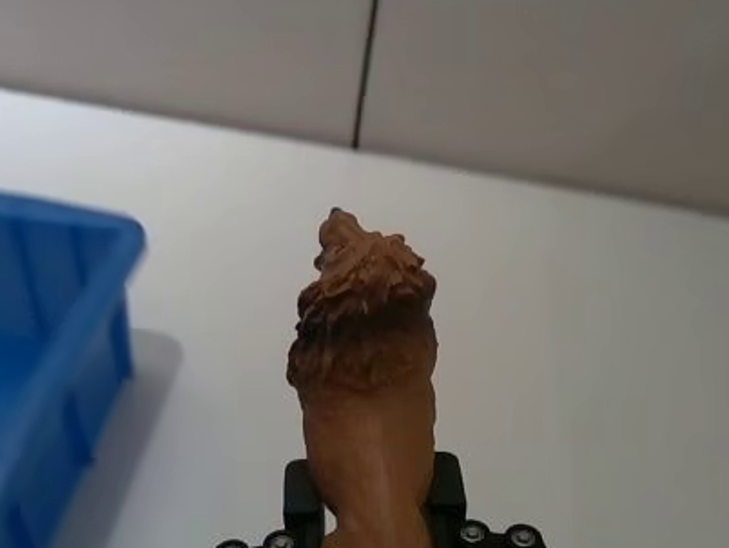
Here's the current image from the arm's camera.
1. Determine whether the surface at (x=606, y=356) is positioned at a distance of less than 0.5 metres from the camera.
yes
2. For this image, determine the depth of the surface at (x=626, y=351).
Looks like 0.383 metres.
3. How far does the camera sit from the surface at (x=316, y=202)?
Somewhere near 0.450 metres.
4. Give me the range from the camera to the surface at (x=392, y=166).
Depth: 0.495 metres.
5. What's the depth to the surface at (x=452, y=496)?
It's 0.155 metres away.
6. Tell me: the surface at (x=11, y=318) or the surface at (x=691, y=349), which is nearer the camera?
The surface at (x=11, y=318), it seems.
